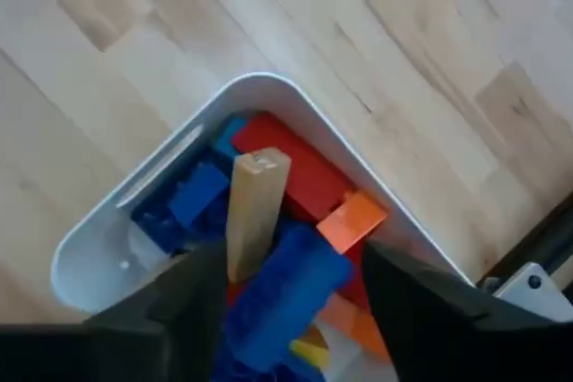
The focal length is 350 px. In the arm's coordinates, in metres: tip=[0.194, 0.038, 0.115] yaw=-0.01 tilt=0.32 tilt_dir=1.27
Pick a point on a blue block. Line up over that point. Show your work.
Blue block: at (287, 287)
Going straight down, the gripper lands at: (277, 226)
Error right in the image ≈ 0.004 m
Error up in the image ≈ -0.026 m
Image right, in the arm's axes = (cos(yaw), sin(yaw)) = (cos(-0.01), sin(-0.01)) = (1.000, -0.010)
Image up, in the arm's axes = (-sin(yaw), cos(yaw)) = (0.010, 1.000)
Move = error right · image right + error up · image up = 0.004 · (1.000, -0.010) + (-0.026) · (0.010, 1.000) = (0.004, -0.026) m
New position = tip + move = (0.194, 0.038) + (0.004, -0.026) = (0.198, 0.012) m
Distance to move = √(0.004² + (-0.026)²) = 0.026 m
Lined up before the move (within 0.02 m)? 0.026 ≥ 0.02, so no
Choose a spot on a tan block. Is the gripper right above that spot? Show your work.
Tan block: at (258, 207)
Going straight down, the gripper lands at: (277, 226)
Error right in the image ≈ -0.009 m
Error up in the image ≈ 0.010 m
Image right, in the arm's axes = (cos(yaw), sin(yaw)) = (cos(-0.01), sin(-0.01)) = (1.000, -0.010)
Image up, in the arm's axes = (-sin(yaw), cos(yaw)) = (0.010, 1.000)
Move = error right · image right + error up · image up = -0.009 · (1.000, -0.010) + 0.010 · (0.010, 1.000) = (-0.009, 0.010) m
New position = tip + move = (0.194, 0.038) + (-0.009, 0.010) = (0.185, 0.048) m
Distance to move = √((-0.009)² + 0.010²) = 0.013 m
Lined up (within 0.02 m)? 0.013 < 0.02, so yes
